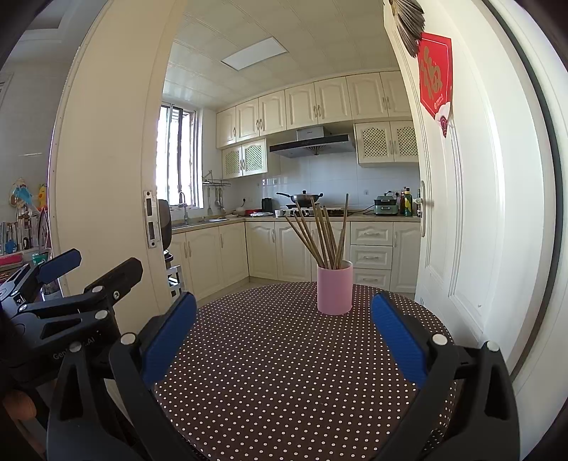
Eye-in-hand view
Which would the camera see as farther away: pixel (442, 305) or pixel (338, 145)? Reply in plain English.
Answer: Pixel (338, 145) is further away.
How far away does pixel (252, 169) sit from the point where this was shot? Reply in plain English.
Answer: It's 8.8 feet away.
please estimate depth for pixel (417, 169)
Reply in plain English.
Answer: 6.4 feet.
